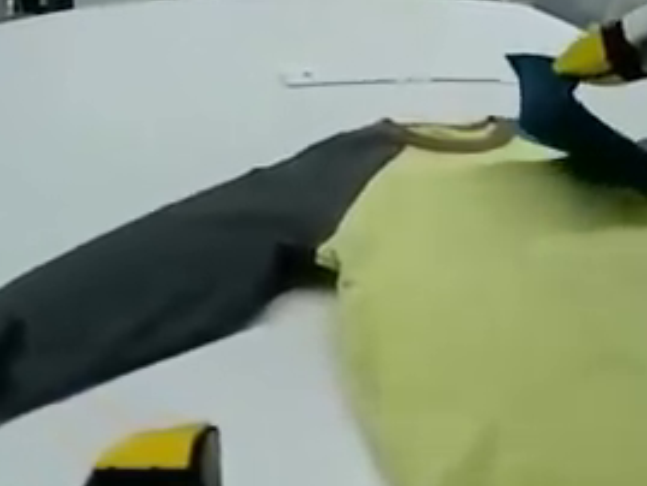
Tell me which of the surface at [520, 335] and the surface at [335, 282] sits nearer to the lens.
surface at [520, 335]

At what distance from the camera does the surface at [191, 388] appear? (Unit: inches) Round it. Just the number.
9

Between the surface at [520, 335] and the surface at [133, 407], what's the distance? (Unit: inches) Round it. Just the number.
8

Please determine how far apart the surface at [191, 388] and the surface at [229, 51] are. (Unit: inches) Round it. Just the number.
22

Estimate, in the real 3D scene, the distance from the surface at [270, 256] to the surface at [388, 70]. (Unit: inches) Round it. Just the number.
16

